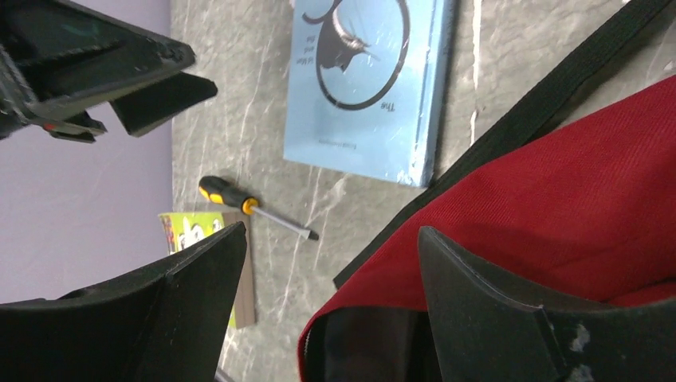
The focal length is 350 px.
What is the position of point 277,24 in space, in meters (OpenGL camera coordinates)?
(-0.067, 0.164, -0.341)

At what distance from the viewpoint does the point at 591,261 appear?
13.6 centimetres

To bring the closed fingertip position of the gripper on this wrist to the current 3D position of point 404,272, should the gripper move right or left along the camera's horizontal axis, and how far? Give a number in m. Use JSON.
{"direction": "right", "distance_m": 0.033}

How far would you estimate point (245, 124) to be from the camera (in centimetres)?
39.0

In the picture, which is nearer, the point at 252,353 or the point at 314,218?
the point at 314,218

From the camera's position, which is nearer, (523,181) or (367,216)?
(523,181)

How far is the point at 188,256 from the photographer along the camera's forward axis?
10.3 cm

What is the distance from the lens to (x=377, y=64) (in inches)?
9.37

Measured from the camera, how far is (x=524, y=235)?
14.7 centimetres

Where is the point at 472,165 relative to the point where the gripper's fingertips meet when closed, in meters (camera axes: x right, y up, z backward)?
(0.081, 0.033, -0.054)

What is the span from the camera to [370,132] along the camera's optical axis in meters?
0.245

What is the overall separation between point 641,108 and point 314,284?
0.261m

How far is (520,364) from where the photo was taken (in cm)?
6.3

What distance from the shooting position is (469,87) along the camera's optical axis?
206 millimetres

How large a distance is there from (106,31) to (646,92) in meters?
0.256

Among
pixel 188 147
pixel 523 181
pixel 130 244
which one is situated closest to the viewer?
pixel 523 181

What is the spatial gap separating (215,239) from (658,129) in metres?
0.162

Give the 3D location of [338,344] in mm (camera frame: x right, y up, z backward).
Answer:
(-3, -74, -164)

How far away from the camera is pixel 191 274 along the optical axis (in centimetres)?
9.7

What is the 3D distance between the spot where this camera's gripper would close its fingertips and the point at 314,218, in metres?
0.163

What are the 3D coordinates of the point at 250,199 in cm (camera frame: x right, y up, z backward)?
(-10.0, -1.1, -36.9)

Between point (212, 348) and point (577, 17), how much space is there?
0.214m

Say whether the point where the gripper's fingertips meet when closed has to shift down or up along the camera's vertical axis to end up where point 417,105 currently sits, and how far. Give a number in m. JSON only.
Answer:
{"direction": "up", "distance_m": 0.072}

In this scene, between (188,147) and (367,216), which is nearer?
(367,216)

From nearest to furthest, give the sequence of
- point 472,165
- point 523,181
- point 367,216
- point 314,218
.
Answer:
1. point 523,181
2. point 472,165
3. point 367,216
4. point 314,218

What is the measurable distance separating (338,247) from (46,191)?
1.572 feet

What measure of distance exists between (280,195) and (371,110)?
148 mm
